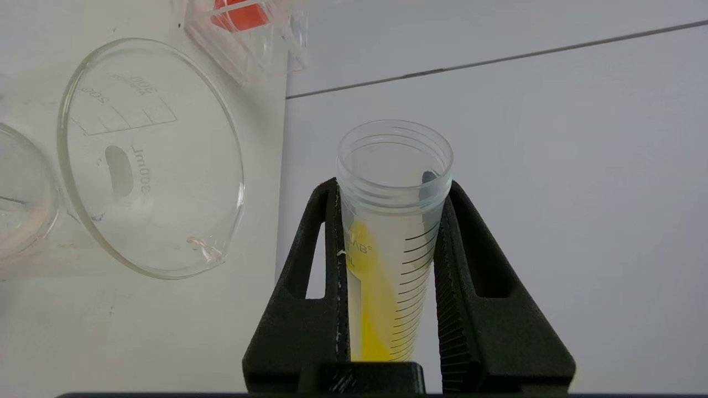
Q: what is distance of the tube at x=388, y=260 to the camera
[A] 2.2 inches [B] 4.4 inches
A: [B]
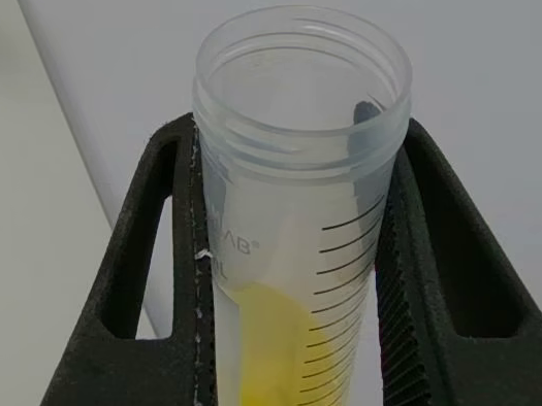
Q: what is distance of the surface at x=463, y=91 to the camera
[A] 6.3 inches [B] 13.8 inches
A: [B]
